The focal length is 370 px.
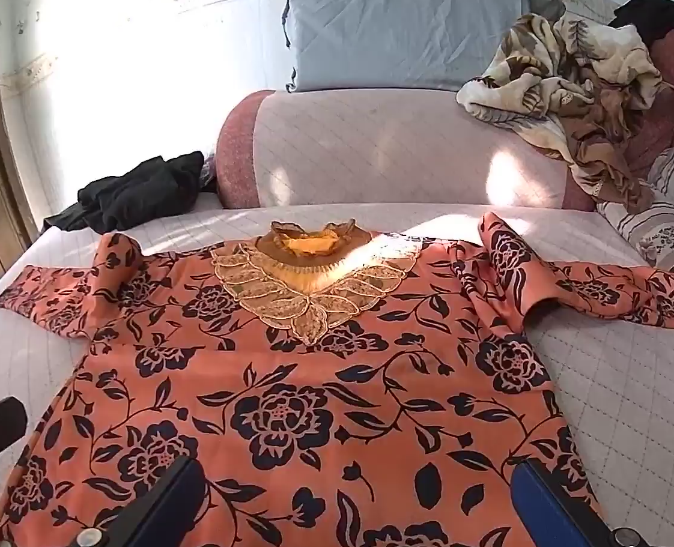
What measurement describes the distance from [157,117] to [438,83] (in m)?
0.754

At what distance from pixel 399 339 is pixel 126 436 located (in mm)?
239

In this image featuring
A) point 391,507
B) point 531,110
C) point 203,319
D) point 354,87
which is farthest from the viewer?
point 354,87

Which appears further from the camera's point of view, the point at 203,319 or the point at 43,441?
the point at 203,319

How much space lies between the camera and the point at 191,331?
13.02 inches

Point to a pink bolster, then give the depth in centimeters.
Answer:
[397, 149], 67.3 centimeters

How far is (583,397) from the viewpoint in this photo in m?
0.260

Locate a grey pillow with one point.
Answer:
[403, 23]

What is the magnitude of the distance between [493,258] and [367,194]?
0.346 m

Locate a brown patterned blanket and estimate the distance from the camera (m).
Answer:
(571, 89), 0.599 m

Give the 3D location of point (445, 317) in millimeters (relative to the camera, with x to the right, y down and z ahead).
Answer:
(103, 40, 340)

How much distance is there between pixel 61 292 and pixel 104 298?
145mm

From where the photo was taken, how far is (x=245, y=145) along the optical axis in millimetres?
691

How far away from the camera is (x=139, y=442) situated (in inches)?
8.54

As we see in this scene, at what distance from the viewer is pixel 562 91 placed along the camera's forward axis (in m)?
0.591

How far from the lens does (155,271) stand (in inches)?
16.74

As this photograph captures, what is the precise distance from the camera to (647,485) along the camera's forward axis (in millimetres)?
174

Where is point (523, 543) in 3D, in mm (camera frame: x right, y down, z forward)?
(114, 157, 156)

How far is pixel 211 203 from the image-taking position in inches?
27.09

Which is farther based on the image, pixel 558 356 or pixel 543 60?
pixel 543 60
